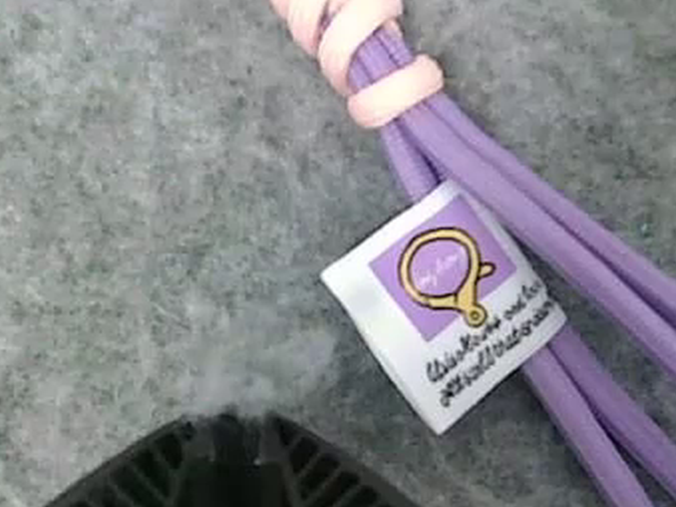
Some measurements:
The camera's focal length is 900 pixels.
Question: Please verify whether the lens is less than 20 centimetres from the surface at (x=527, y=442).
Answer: yes

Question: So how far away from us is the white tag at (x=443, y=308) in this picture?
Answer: 13.0 centimetres

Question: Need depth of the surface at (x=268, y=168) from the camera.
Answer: 14.0 centimetres

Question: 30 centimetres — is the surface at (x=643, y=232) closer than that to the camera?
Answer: yes

